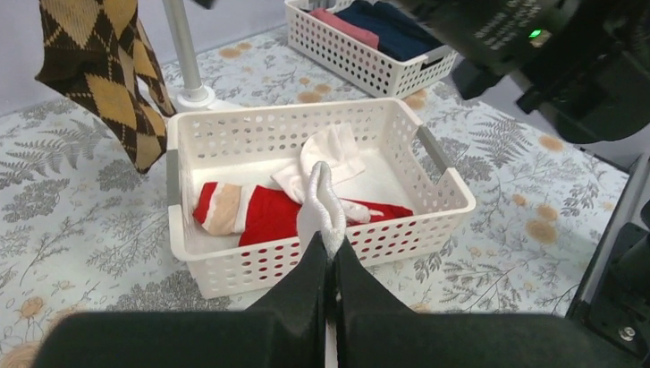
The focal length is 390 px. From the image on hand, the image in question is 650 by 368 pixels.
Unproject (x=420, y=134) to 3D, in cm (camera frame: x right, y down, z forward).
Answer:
(12.0, -6.1, 47.8)

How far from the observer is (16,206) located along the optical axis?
0.44 metres

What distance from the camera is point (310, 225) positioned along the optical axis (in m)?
0.15

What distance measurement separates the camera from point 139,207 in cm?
45.3

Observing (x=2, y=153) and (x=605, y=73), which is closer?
(x=605, y=73)

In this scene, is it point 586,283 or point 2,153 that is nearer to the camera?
point 586,283

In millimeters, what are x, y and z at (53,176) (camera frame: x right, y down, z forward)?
(-330, -8, 474)

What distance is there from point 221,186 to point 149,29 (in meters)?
0.37

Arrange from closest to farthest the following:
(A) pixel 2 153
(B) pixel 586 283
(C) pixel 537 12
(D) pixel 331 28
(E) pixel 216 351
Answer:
(E) pixel 216 351, (C) pixel 537 12, (B) pixel 586 283, (A) pixel 2 153, (D) pixel 331 28

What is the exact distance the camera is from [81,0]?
274mm

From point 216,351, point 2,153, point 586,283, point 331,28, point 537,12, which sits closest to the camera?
point 216,351

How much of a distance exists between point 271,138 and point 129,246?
0.21 m

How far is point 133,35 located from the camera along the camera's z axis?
0.33 metres

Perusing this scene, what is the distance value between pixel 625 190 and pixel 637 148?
13.5 cm

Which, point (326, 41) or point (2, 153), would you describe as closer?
point (2, 153)

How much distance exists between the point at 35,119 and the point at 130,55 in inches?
12.32

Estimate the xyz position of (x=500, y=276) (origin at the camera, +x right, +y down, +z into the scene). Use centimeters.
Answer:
(20.1, 10.6, 42.9)

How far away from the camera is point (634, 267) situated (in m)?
0.40

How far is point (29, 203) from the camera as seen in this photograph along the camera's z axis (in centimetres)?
44.3

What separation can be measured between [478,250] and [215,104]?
1.374 feet

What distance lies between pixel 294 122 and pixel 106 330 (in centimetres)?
47.2

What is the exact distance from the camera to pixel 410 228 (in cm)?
38.1

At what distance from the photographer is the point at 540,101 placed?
18.5 centimetres
